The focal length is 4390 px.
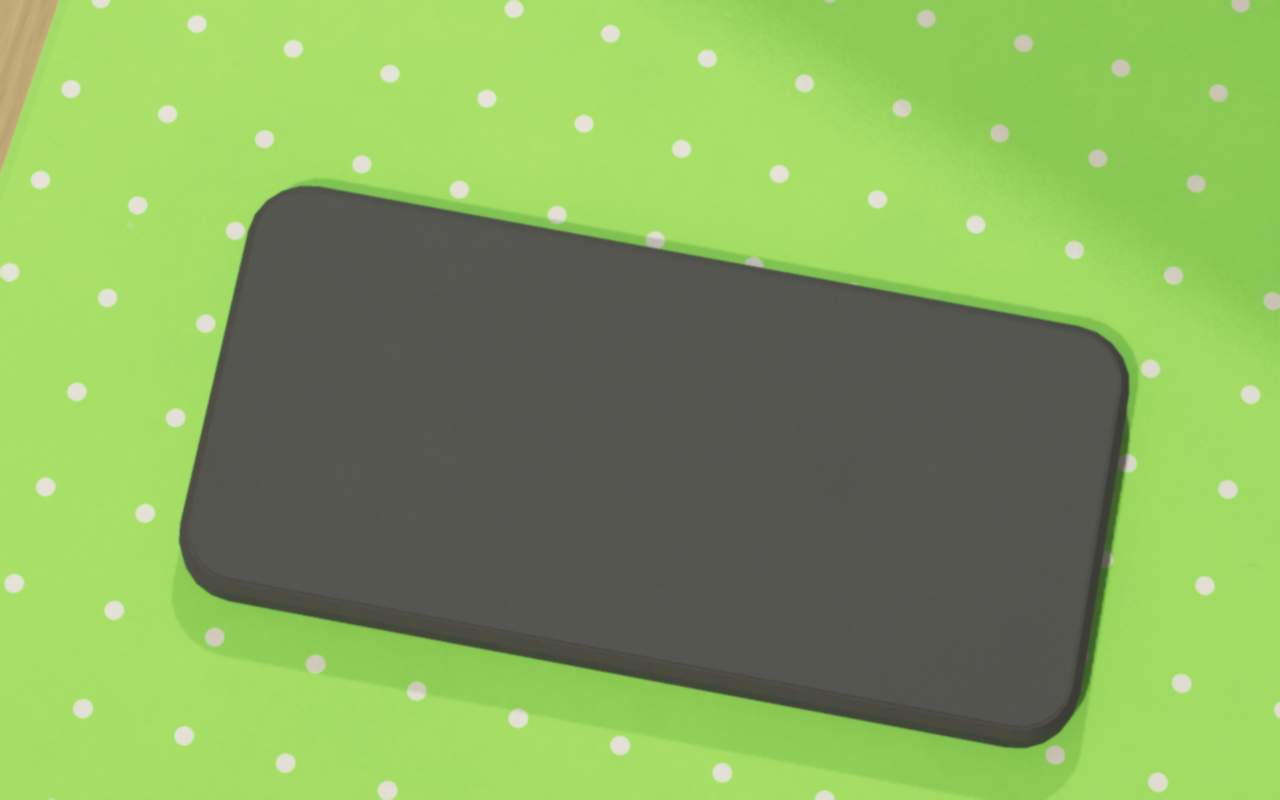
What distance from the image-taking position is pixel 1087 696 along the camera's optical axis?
0.692m

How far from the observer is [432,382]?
698mm

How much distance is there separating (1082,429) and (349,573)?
0.388ft

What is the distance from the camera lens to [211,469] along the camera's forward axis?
693 millimetres

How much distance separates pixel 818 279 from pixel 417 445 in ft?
0.230

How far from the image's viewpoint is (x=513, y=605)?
687 millimetres

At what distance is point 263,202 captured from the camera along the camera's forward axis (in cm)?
71.6

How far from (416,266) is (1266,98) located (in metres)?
0.143

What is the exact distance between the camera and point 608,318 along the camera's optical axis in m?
0.702

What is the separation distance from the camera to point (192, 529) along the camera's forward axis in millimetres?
690

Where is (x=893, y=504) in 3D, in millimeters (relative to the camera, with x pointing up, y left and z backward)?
(-16, -40, -693)

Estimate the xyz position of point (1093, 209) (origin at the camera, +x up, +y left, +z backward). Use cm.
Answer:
(3.1, -7.4, -71.8)

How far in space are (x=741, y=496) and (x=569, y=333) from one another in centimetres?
3.8

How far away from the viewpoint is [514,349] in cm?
70.0
